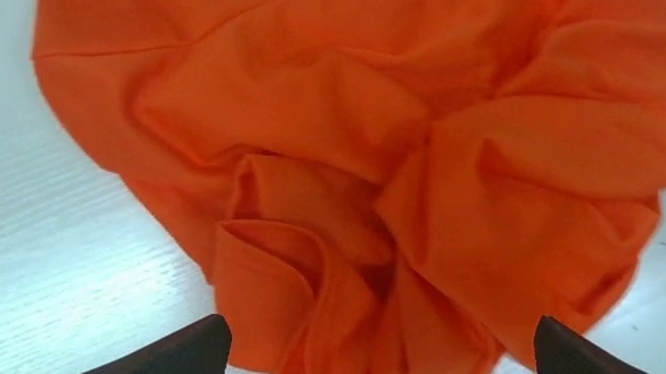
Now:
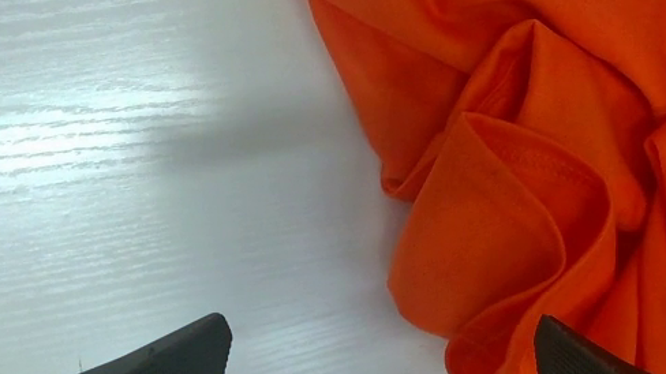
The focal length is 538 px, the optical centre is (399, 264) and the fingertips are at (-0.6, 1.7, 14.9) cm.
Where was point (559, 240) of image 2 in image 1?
[307, 284]
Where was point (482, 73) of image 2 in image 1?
[234, 193]
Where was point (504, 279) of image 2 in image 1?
[286, 320]
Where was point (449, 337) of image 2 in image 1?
[274, 373]
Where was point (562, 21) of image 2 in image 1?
[279, 147]
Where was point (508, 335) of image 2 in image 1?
[302, 359]
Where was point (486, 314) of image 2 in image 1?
[290, 348]
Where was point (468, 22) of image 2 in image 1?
[227, 162]
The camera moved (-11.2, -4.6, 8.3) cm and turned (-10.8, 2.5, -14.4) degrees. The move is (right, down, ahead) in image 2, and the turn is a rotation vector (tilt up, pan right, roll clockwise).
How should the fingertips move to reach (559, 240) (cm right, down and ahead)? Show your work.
Same point in image 1: (307, 284)
Lens distortion: small
Without the rotation = (307, 284) rotated by (10.8, -2.5, 14.4) degrees = (292, 155)
Disparity in x = 292 - 559 = -267 px
Pixels from centre = 292 - 399 = -107 px
Depth = (focal length * move right - pixels from centre * move ahead) / disparity = (538 * (-11.2) - (-107) * 8.3) / (-267) = (-6025.6 - (-888.1)) / (-267) = -5137.5 / (-267) = 19.2 cm
Right of the camera = (x - centre x) * depth / focal length = (559 - 399) * 19.2 / 538 = 5.7 cm
Down from the camera = (y - centre y) * depth / focal length = (240 - 264) * 19.2 / 538 = -0.9 cm
From the fingertips = (right, down, depth) - fingertips = (5.7, -0.9, 19.2) - (-0.6, 1.7, 14.9) = (6.3, -2.6, 4.3) cm
Would closing now pinch that exact spot? no
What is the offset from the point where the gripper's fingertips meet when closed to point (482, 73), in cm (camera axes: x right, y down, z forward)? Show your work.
Same point in image 1: (234, 193)
Lens distortion: small
Without the rotation = (234, 193) rotated by (10.8, -2.5, 14.4) degrees = (237, 40)
Disparity in x = 237 - 482 = -245 px
Pixels from centre = 237 - 399 = -162 px
Depth = (focal length * move right - pixels from centre * move ahead) / disparity = (538 * (-11.2) - (-162) * 8.3) / (-245) = (-6025.6 - (-1344.6)) / (-245) = -4681 / (-245) = 19.1 cm
Right of the camera = (x - centre x) * depth / focal length = (482 - 399) * 19.1 / 538 = 2.9 cm
Down from the camera = (y - centre y) * depth / focal length = (73 - 264) * 19.1 / 538 = -6.8 cm
From the fingertips = (right, down, depth) - fingertips = (2.9, -6.8, 19.1) - (-0.6, 1.7, 14.9) = (3.5, -8.5, 4.2) cm
Would closing now pinch that exact spot? no
